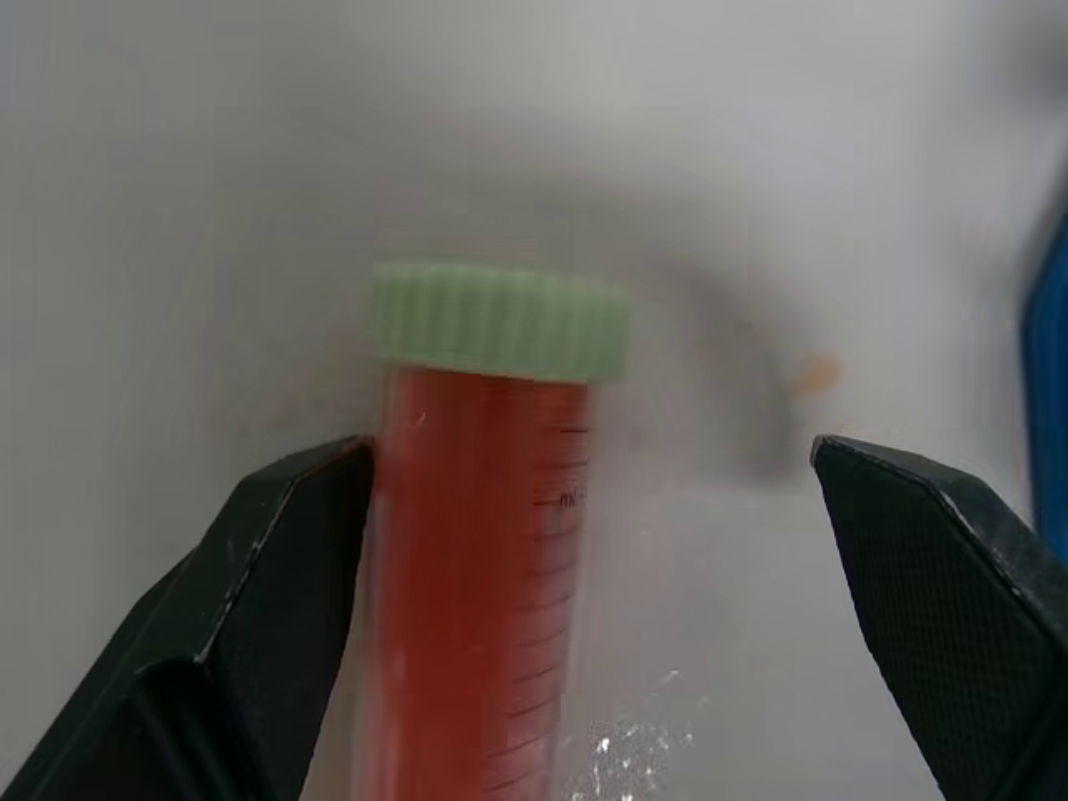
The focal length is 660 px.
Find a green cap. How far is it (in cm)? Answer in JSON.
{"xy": [464, 317], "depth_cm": 8.2}
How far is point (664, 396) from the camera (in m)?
0.110
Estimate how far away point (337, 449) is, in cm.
8.9
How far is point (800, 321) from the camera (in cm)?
11.3
